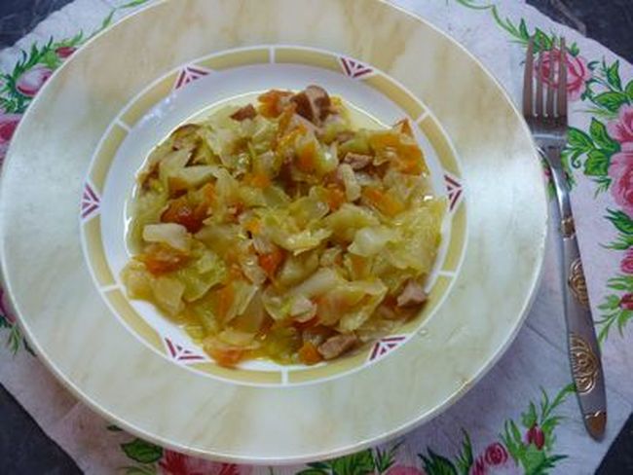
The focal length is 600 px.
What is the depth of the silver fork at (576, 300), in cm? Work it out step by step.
Edges: (543, 50), (589, 434)
True span ≈ 18.0 cm
Apparent span = √((589 − 543)² + (434 − 50)²) = 387 px
Depth = focal length × true span ÷ apparent span = 600 × 18.0 ÷ 387 = 27.9 cm
